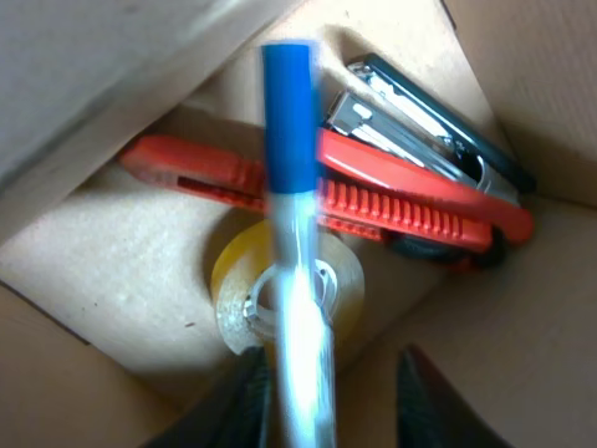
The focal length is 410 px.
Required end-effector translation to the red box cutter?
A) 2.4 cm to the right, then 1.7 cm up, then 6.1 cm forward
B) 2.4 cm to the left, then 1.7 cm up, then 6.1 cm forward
A) 2.4 cm to the right, then 1.7 cm up, then 6.1 cm forward
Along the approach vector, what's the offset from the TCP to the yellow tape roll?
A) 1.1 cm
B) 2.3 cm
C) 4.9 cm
C) 4.9 cm
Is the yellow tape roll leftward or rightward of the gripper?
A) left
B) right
A) left
